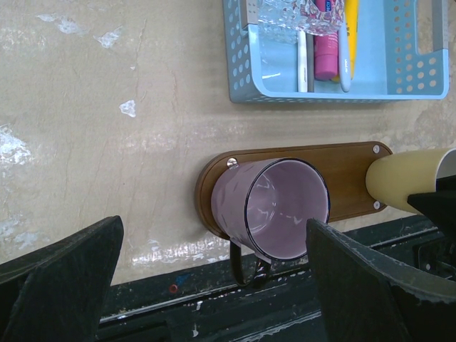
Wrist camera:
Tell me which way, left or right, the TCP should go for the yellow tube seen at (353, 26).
right
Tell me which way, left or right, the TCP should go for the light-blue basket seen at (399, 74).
right
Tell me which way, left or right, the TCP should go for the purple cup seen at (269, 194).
right
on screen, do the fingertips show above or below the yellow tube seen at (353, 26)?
below
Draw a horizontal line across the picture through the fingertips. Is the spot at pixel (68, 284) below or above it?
below
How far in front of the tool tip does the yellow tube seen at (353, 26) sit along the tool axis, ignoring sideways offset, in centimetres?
31.9 cm
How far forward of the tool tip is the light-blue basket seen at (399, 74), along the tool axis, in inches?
12.8 in
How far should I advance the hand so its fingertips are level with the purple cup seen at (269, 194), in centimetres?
13.2 cm
